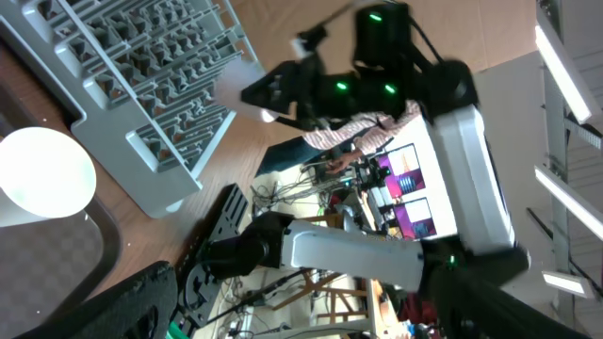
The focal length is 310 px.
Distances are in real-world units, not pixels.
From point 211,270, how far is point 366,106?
0.35 metres

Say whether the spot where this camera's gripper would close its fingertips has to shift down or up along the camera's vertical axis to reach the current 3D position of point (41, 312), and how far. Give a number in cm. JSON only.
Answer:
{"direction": "down", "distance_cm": 10.1}

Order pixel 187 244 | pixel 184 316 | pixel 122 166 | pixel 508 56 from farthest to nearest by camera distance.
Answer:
pixel 508 56, pixel 187 244, pixel 184 316, pixel 122 166

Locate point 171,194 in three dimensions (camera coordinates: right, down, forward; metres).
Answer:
(-0.180, 0.033, 0.416)

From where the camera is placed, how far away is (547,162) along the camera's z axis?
10.922ft

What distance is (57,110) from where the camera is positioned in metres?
0.36

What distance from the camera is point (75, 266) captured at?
12.84 inches

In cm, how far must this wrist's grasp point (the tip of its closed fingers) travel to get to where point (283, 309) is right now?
256.6

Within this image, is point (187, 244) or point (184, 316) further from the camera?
point (187, 244)

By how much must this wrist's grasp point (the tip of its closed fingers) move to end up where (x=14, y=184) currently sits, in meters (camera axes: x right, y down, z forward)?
(-0.214, -0.023, 0.130)

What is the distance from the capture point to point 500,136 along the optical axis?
331.9 cm

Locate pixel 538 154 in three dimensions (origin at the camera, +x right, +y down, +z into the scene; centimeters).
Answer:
(257.2, -16.5, 332.4)

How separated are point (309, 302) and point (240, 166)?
243.7 centimetres

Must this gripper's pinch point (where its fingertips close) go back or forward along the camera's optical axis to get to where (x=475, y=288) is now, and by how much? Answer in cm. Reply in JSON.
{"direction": "back", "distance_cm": 2.1}

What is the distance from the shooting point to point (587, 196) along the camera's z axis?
3087 millimetres

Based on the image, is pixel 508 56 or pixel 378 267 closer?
pixel 378 267

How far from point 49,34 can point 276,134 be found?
70.3 centimetres

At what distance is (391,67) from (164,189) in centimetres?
32.8

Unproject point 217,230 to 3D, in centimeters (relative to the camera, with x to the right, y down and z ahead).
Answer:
(-15.5, 10.7, 54.4)

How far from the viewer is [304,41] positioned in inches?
16.24

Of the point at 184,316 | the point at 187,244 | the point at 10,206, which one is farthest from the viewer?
the point at 187,244

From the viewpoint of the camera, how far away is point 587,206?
277.0cm

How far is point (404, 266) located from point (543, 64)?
141.83 inches

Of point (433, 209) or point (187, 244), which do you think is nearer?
point (187, 244)

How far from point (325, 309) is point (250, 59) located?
2534 mm

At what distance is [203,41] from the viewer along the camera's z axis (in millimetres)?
670

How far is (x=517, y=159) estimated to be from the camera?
3.38m
